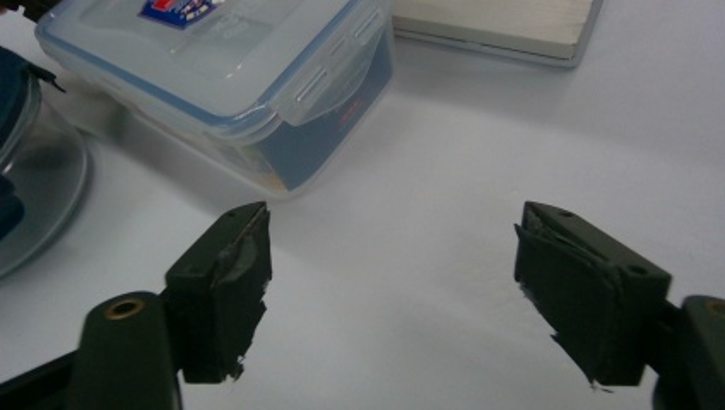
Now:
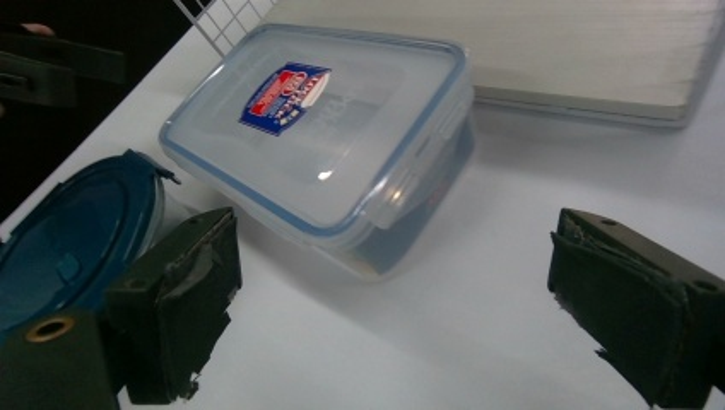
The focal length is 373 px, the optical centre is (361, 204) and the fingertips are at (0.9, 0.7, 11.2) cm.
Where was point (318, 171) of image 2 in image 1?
[224, 65]
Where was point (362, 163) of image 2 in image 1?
[271, 58]
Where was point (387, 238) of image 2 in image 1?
[296, 147]
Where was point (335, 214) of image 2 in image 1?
[239, 105]
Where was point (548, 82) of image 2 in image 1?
[464, 18]
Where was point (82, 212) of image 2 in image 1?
out of view
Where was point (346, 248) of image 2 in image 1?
[249, 142]
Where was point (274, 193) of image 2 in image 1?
[173, 86]
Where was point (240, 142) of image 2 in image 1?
[138, 36]
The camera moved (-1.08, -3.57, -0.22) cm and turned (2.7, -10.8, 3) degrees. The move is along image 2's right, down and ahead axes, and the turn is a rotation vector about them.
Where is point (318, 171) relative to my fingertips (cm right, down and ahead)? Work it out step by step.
In image 1: (224, 65)
Lens distortion: small
With the camera's turn undone = (224, 65) rotated by (-2.7, 10.8, -3) degrees = (295, 96)
Disparity in y = 96 - 171 = -75 px
Pixels from centre = 96 - 204 = -108 px
Depth = (focal length * move down - pixels from centre * move ahead) / disparity = (373 * (-3.57) - (-108) * (-0.22)) / (-75) = (-1331.61 - 23.76) / (-75) = -1355.37 / (-75) = 18.1 cm
Right of the camera = (x - centre x) * depth / focal length = (318 - 361) * 18.1 / 373 = -2.1 cm
Down from the camera = (y - centre y) * depth / focal length = (171 - 204) * 18.1 / 373 = -1.6 cm
From the fingertips = (right, down, depth) - fingertips = (-2.1, -1.6, 18.1) - (0.9, 0.7, 11.2) = (-3.0, -2.3, 6.9) cm
Is that point where the fingertips would close? no
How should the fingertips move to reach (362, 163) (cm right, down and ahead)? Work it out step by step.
In image 1: (271, 58)
Lens distortion: small
With the camera's turn undone = (271, 58) rotated by (-2.7, 10.8, -3) degrees = (337, 85)
Disparity in y = 85 - 163 = -78 px
Pixels from centre = 85 - 204 = -119 px
Depth = (focal length * move down - pixels from centre * move ahead) / disparity = (373 * (-3.57) - (-119) * (-0.22)) / (-78) = (-1331.61 - 26.18) / (-78) = -1357.79 / (-78) = 17.4 cm
Right of the camera = (x - centre x) * depth / focal length = (362 - 361) * 17.4 / 373 = 0.0 cm
Down from the camera = (y - centre y) * depth / focal length = (163 - 204) * 17.4 / 373 = -1.9 cm
From the fingertips = (right, down, depth) - fingertips = (0.0, -1.9, 17.4) - (0.9, 0.7, 11.2) = (-0.9, -2.6, 6.2) cm
Is that point where the fingertips would close? no
